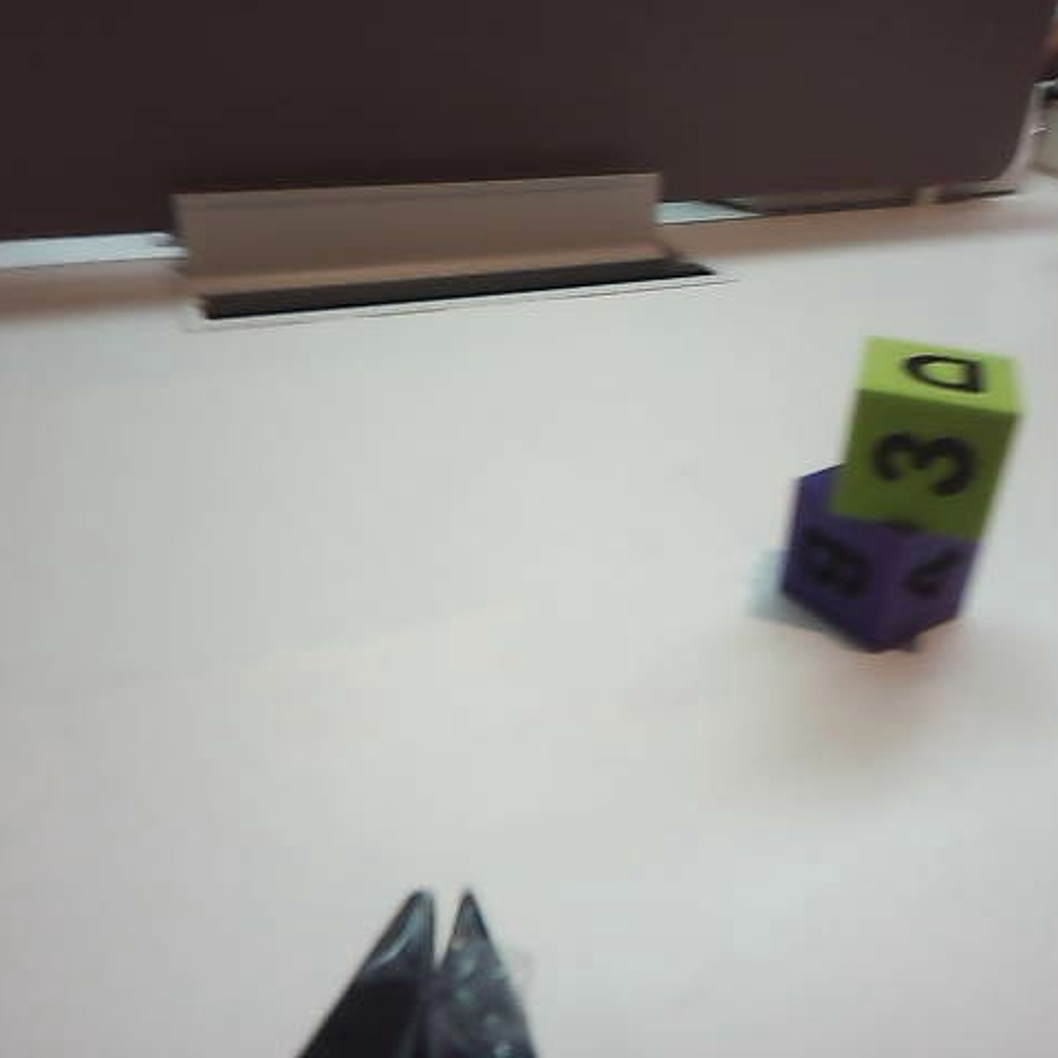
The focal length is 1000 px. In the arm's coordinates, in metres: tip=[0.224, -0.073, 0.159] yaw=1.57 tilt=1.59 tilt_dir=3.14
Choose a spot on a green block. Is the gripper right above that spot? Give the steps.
Green block: at (926, 437)
Where the gripper would land: below the picture
Gap right in the picture ≈ 0.136 m
Gap up in the picture ≈ 0.239 m
Picture right, in the arm's axes = (cos(yaw), sin(yaw)) = (cos(1.57), sin(1.57)) = (0.001, 1.000)
Picture up, in the arm's axes = (-sin(yaw), cos(yaw)) = (-1.000, 0.001)
Move = gap right × picture right + gap up × picture up = 0.136 × (0.001, 1.000) + 0.239 × (-1.000, 0.001) = (-0.239, 0.136) m
Target = tip + move = (0.224, -0.073) + (-0.239, 0.136) = (-0.015, 0.063) m
Distance to move = √((-0.239)² + 0.136²) = 0.275 m
Lined up (within 0.02 m)? 0.275 ≥ 0.02, so no
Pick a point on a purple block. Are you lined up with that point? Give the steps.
Purple block: at (873, 567)
Where the gripper would land: below the picture
Gap right in the picture ≈ 0.129 m
Gap up in the picture ≈ 0.241 m
Picture right, in the arm's axes = (cos(yaw), sin(yaw)) = (cos(1.57), sin(1.57)) = (0.001, 1.000)
Picture up, in the arm's axes = (-sin(yaw), cos(yaw)) = (-1.000, 0.001)
Move = gap right × picture right + gap up × picture up = 0.129 × (0.001, 1.000) + 0.241 × (-1.000, 0.001) = (-0.241, 0.129) m
Target = tip + move = (0.224, -0.073) + (-0.241, 0.129) = (-0.017, 0.056) m
Distance to move = √((-0.241)² + 0.129²) = 0.273 m
Lined up (within 0.02 m)? 0.273 ≥ 0.02, so no
